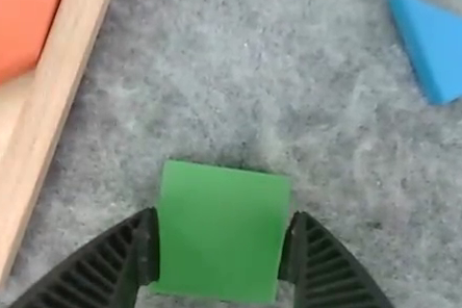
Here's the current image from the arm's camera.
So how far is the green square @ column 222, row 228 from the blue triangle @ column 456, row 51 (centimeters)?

8 cm

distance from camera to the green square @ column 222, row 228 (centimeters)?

13 cm

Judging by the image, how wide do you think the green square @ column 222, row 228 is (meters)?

0.03 m

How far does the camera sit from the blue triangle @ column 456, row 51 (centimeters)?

14 cm

